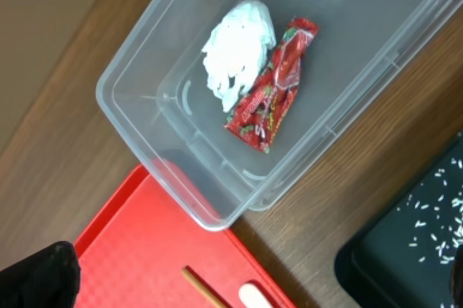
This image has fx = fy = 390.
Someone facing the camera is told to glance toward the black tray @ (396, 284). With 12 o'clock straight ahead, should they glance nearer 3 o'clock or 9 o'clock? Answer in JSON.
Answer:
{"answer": "9 o'clock"}
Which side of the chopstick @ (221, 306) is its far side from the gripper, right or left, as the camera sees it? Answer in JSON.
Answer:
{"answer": "left"}
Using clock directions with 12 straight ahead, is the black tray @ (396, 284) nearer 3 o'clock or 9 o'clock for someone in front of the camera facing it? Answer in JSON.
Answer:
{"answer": "9 o'clock"}
